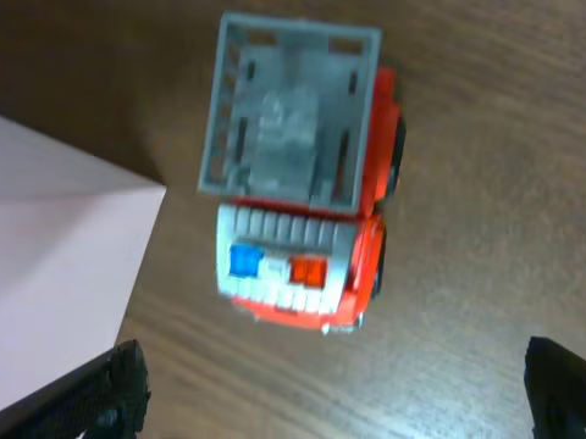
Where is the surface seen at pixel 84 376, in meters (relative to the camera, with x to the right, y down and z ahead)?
(-0.039, 0.030, 0.078)

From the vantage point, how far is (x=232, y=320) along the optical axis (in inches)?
7.67

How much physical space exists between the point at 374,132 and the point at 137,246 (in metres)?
0.127

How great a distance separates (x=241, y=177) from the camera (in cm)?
10.0

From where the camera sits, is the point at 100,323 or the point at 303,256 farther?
the point at 100,323

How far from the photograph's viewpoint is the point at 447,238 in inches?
6.74

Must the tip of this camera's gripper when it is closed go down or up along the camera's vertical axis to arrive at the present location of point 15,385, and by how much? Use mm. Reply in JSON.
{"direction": "down", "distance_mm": 25}

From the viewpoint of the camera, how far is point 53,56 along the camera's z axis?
0.648ft

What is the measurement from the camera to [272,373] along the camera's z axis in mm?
194

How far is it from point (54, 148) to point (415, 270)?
172 millimetres

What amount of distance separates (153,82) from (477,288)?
0.176 m

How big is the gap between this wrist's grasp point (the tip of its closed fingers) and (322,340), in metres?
0.096

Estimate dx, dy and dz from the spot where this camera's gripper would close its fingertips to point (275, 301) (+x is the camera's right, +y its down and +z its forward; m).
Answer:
(-0.013, -0.010, 0.025)

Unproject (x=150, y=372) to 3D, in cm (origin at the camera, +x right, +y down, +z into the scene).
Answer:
(-7.2, 7.8, 20.7)

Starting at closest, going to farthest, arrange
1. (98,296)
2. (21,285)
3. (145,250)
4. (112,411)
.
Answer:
1. (112,411)
2. (21,285)
3. (98,296)
4. (145,250)

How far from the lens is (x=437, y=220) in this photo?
0.171 m

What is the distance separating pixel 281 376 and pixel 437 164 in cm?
12.4

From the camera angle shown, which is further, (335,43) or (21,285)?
(21,285)

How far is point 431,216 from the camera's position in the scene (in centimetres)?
17.1

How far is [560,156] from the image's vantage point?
0.158 metres

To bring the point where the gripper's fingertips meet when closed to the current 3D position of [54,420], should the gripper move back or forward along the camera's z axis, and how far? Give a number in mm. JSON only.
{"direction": "back", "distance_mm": 25}

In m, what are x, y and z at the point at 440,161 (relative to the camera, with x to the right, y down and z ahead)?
(0.064, -0.025, 0.168)

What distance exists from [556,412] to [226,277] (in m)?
0.089

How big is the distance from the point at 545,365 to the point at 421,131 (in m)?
0.111

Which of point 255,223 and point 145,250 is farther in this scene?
point 145,250

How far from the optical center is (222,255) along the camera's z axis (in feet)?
0.391

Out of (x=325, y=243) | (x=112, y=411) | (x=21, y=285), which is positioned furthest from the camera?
(x=21, y=285)
